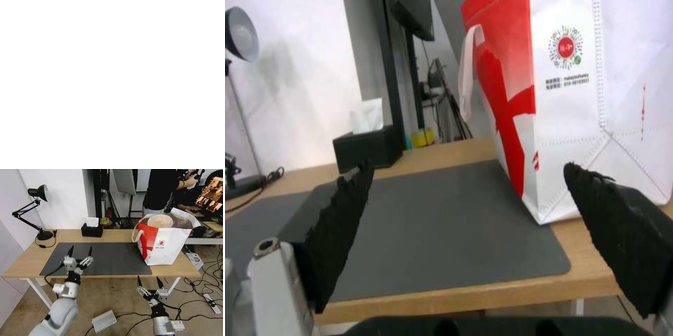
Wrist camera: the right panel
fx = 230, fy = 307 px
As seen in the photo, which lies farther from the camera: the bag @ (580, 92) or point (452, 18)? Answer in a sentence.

I think point (452, 18).

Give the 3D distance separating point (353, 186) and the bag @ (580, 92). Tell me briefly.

Straight line: 12.8 in.

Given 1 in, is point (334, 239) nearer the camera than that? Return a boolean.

False

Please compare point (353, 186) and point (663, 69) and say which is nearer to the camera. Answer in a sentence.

Point (353, 186) is nearer.

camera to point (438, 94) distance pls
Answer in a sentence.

Its depth is about 100.8 in.

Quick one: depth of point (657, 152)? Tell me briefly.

Roughly 13.0 in from the viewpoint.

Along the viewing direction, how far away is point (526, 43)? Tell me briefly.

Somewhere near 12.5 in.

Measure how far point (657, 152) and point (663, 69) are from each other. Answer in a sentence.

It comes to 3.5 in.

